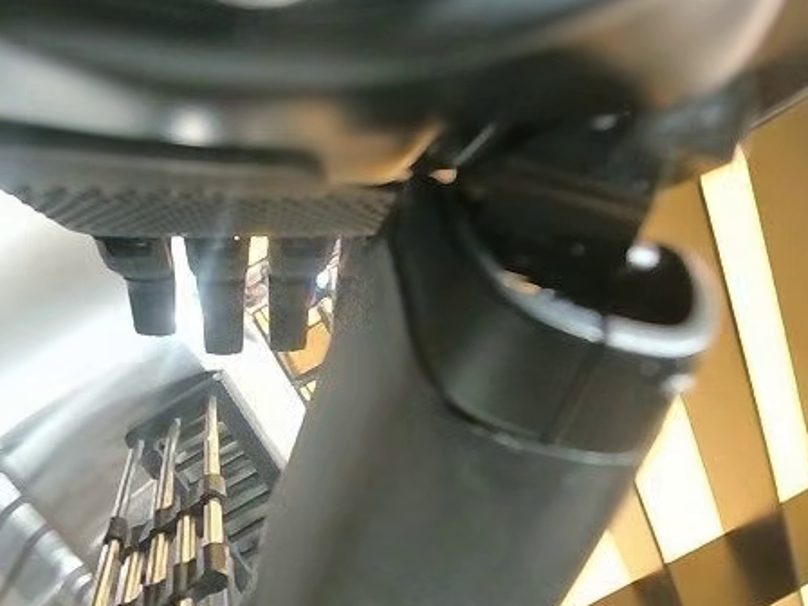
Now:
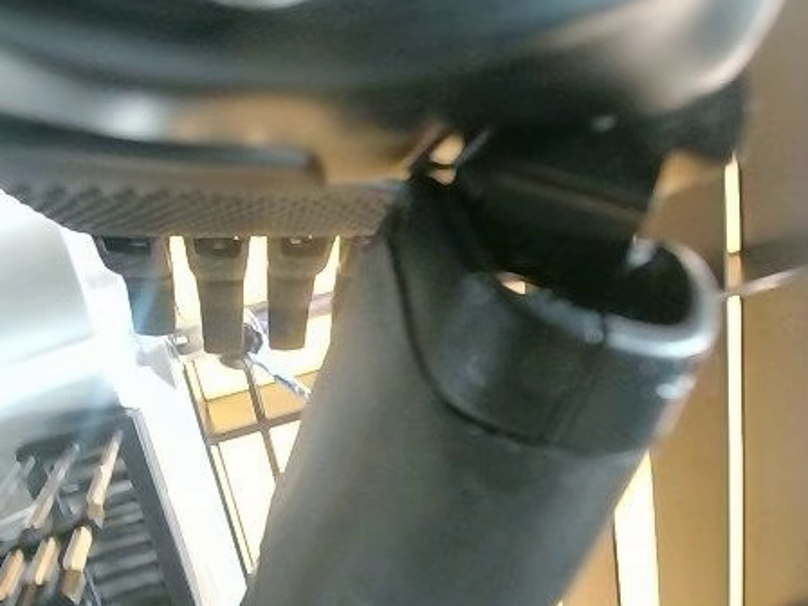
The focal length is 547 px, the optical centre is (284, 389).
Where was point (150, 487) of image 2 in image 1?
[256, 439]
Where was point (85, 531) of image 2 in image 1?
[214, 503]
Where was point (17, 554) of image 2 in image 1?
[159, 537]
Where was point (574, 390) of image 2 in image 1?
on the gripper
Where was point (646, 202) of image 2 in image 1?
on the gripper
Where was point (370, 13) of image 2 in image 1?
on the gripper
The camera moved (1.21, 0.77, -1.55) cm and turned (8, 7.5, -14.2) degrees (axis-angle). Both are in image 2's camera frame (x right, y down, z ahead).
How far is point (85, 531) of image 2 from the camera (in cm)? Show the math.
Match in image 1: (214, 503)
Lens distortion: small
With the camera's turn undone = (214, 503) rotated by (-8, -7.5, 14.2) degrees = (98, 558)
Parallax in y = 558 - 531 = 27 px
Pixels from centre = 558 - 389 = 169 px
Depth = (focal length × move down - pixels from centre × move ahead) / parallax = (547 × 0.77 - 169 × (-1.55)) / 27 = (421.19 - (-261.95)) / 27 = 683.14 / 27 = 25.3 cm
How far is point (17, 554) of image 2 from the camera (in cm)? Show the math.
Match in image 1: (159, 537)
Lens distortion: small
With the camera's turn undone = (159, 537) rotated by (-8, -7.5, 14.2) degrees = (27, 582)
Parallax in y = 582 - 554 = 28 px
Pixels from centre = 582 - 389 = 193 px
Depth = (focal length × move down - pixels from centre × move ahead) / parallax = (547 × 0.77 - 193 × (-1.55)) / 28 = (421.19 - (-299.15)) / 28 = 720.34 / 28 = 25.7 cm
